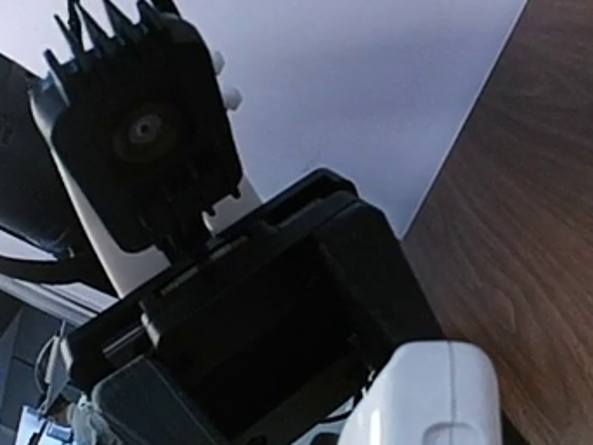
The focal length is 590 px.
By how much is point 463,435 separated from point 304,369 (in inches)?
4.66

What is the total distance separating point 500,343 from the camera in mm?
442

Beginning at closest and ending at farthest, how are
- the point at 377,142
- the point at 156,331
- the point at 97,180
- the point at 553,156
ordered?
the point at 97,180, the point at 156,331, the point at 553,156, the point at 377,142

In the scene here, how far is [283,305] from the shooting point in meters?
0.16

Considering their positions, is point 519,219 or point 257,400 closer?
point 257,400

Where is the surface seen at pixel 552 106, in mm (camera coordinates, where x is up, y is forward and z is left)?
(105, 499, -235)

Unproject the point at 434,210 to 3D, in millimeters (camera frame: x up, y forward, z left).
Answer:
(14, 687, -163)

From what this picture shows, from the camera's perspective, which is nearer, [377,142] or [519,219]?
[519,219]

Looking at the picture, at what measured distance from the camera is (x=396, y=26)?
703 mm

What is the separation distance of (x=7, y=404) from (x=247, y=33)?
466.2 centimetres

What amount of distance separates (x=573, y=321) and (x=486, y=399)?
0.34 metres

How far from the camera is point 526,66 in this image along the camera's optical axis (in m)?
0.58

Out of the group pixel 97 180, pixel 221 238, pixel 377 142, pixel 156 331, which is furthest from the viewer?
pixel 377 142

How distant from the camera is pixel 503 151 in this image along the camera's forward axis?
56.6 cm

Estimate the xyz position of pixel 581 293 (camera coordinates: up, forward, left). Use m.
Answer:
(-0.053, 0.368, -0.192)

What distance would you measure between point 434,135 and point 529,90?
0.20 meters

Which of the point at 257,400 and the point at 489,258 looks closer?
the point at 257,400

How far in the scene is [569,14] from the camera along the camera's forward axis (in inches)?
20.68

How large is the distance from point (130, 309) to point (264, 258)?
4.2cm

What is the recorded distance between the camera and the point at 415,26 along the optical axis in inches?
27.63

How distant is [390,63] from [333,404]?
0.60 metres

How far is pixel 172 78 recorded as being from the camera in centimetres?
11.5

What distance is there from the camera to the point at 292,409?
178 mm
